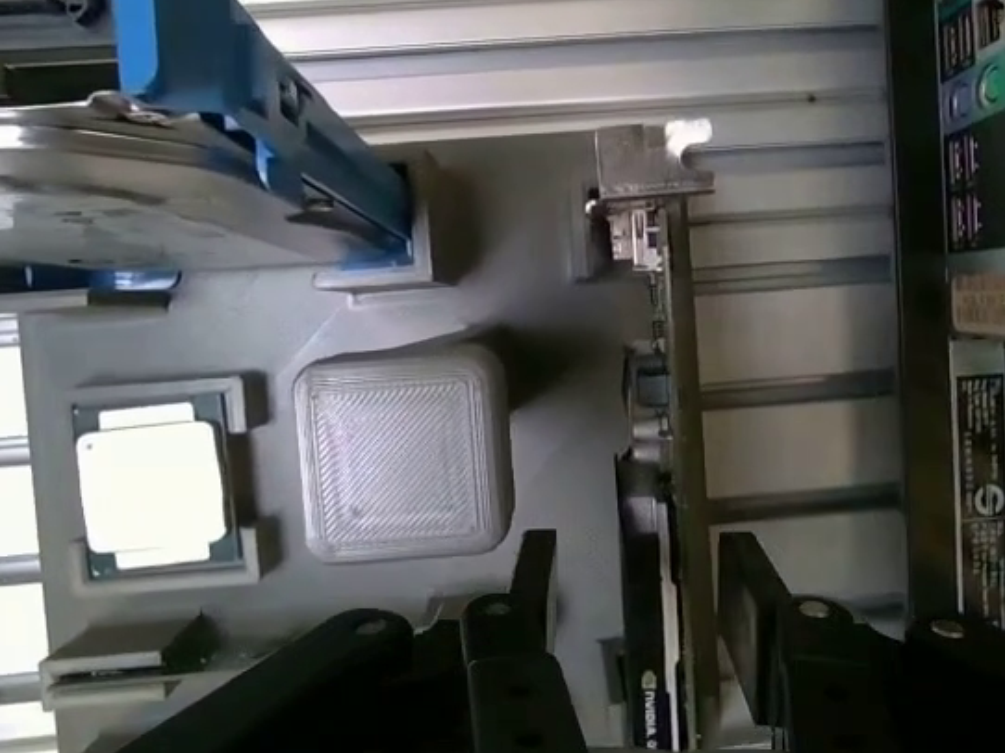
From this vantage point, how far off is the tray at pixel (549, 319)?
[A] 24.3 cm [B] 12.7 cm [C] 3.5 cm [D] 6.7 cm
A

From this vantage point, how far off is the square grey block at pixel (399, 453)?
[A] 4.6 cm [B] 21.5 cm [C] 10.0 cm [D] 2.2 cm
C

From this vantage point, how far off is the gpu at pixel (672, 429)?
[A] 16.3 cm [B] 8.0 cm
A

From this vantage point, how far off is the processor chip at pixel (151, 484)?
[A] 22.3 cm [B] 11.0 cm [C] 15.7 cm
A

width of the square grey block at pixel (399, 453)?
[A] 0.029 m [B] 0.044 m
A

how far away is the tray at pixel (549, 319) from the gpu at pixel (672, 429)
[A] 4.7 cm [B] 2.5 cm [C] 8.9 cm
C

